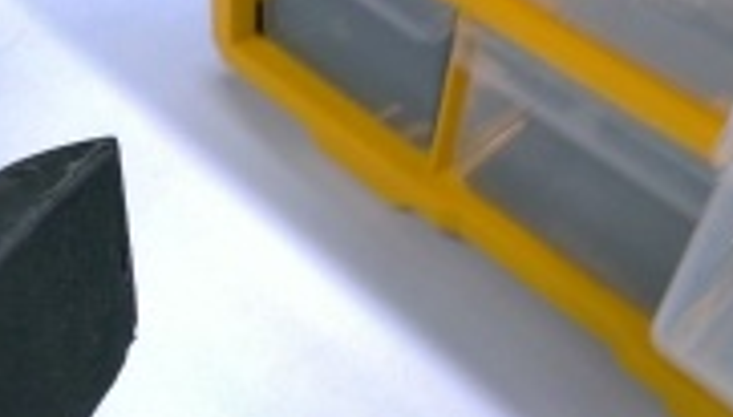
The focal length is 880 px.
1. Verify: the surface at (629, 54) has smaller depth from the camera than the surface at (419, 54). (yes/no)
Yes.
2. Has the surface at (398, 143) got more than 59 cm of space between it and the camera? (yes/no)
No.
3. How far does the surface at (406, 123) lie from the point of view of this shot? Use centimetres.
37.2 cm.
